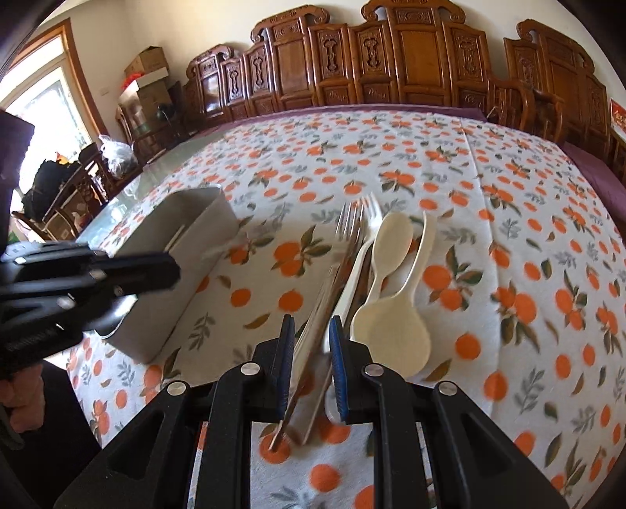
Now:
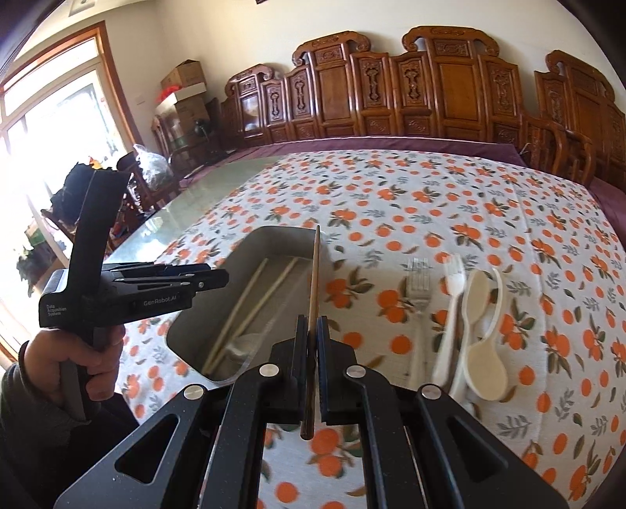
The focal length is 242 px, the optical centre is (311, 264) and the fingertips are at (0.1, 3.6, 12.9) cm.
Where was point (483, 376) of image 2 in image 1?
[392, 342]
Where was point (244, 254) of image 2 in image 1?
[160, 222]
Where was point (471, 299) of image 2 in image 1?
[385, 246]
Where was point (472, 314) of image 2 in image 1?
[385, 264]
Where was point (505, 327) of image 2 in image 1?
[436, 280]
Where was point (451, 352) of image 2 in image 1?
[350, 309]
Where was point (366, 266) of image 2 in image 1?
[273, 219]
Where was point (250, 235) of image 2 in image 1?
[164, 202]
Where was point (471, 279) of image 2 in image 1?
[387, 223]
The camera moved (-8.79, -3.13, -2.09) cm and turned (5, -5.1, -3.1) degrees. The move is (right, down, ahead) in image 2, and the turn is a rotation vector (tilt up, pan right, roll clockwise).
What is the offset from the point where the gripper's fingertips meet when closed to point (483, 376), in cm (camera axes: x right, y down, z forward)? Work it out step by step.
In image 1: (392, 342)
Lens distortion: too large to triangulate
Depth by eye ~ 14.7 cm
Right of the camera ~ 14.3 cm
Down from the camera ~ 9.3 cm
From the fingertips = (right, down, depth) - fingertips = (14.3, 9.3, 14.7) - (0.1, 3.6, 12.9) = (14.2, 5.7, 1.8) cm
Between the fingers? no
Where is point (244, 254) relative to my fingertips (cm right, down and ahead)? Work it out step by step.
In image 1: (160, 222)
Lens distortion: too large to triangulate
Depth by eye ~ 32.3 cm
Right of the camera ~ -9.2 cm
Down from the camera ~ -1.3 cm
From the fingertips = (right, down, depth) - fingertips = (-9.2, -1.3, 32.3) - (0.1, 3.6, 12.9) = (-9.3, -4.9, 19.4) cm
Between the fingers? no
